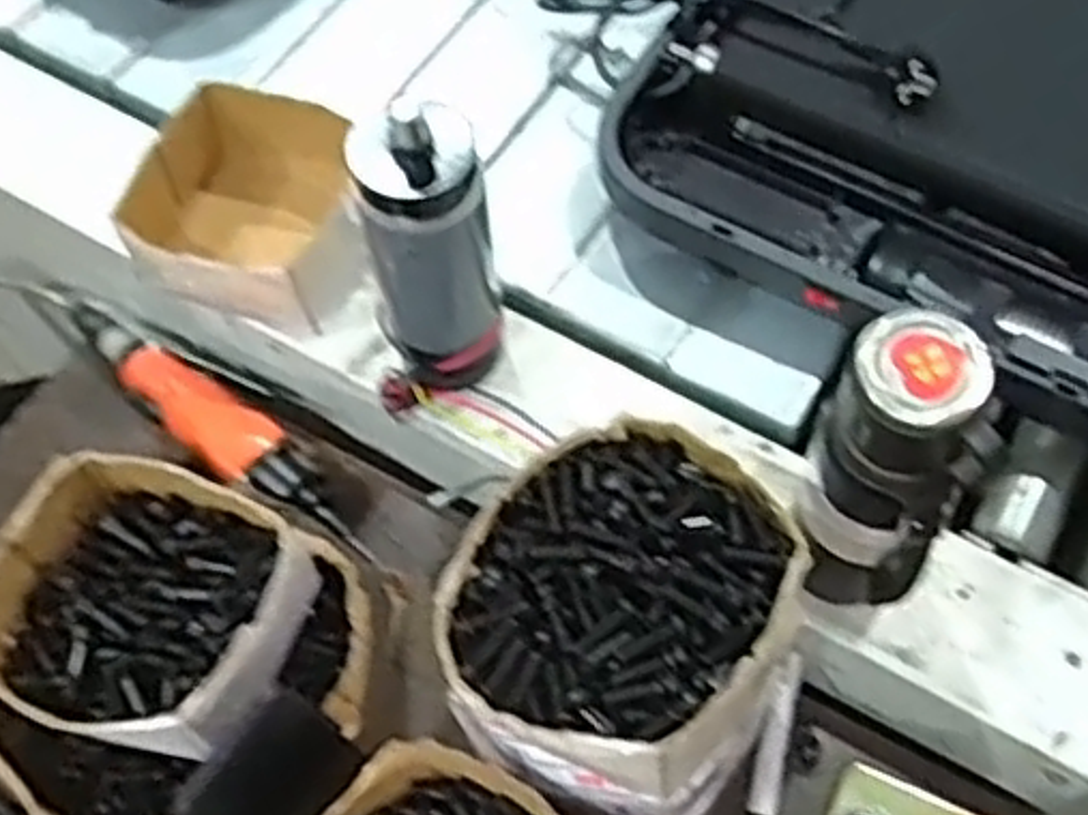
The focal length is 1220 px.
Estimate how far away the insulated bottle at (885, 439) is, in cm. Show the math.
Edges: (961, 321), (828, 603)
Actual size across the view: about 17.1 cm
Size in the image = sqrt((961 - 828)^2 + (603 - 321)^2) = 312 px
Distance = focal length * actual size / size in the image = 1220 * 17.1 / 312 = 66.9 cm
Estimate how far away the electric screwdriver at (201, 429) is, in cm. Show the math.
Edges: (69, 318), (354, 525)
Actual size across the view: about 24.5 cm
Size in the image = sqrt((354 - 69)^2 + (525 - 318)^2) = 352 px
Distance = focal length * actual size / size in the image = 1220 * 24.5 / 352 = 84.9 cm
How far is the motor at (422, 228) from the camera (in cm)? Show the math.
Edges: (404, 101), (448, 389)
Actual size across the view: about 17.3 cm
Size in the image = sqrt((448 - 404)^2 + (389 - 101)^2) = 291 px
Distance = focal length * actual size / size in the image = 1220 * 17.3 / 291 = 72.5 cm
